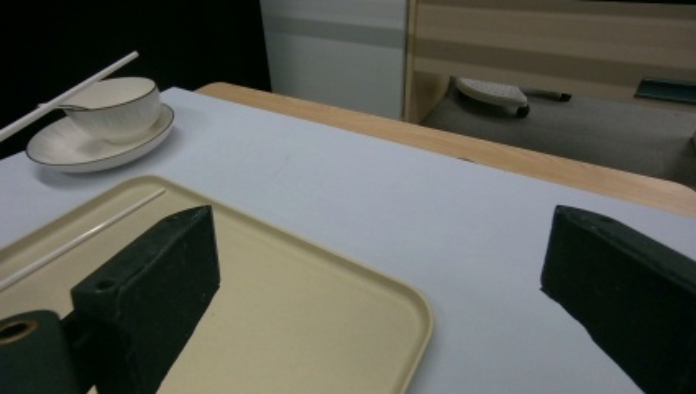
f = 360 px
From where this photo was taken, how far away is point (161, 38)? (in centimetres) Around 120.4 cm
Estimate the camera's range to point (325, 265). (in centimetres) Around 30.9 cm
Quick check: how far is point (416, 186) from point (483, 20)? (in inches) Around 43.5 in
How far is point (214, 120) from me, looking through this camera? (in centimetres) Around 54.6 cm
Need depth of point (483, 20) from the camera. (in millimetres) Around 1234 mm
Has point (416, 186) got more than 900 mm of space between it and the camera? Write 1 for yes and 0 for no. 0
